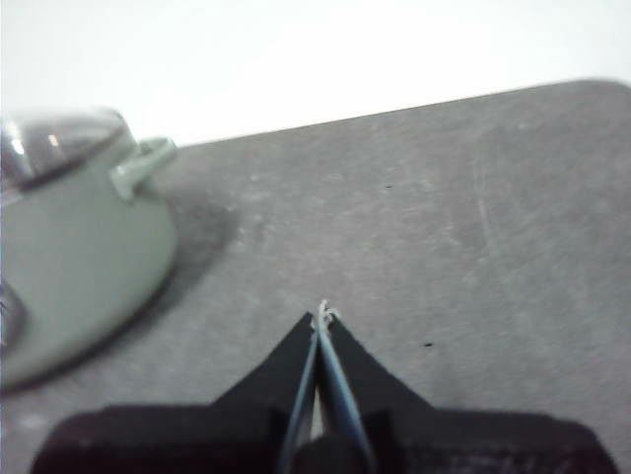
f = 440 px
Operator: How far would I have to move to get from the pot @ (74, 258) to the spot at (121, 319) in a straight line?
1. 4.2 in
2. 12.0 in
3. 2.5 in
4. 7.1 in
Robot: 3
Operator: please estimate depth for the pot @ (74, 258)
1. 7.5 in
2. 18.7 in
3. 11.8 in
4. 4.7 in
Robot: 3
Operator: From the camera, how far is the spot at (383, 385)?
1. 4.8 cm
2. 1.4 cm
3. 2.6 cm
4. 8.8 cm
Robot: 4
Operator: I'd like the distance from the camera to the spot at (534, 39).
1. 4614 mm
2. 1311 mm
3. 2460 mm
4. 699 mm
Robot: 4
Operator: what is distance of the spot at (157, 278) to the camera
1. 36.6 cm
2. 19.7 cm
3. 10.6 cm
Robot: 1
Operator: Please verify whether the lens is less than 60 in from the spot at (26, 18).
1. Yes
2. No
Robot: 1
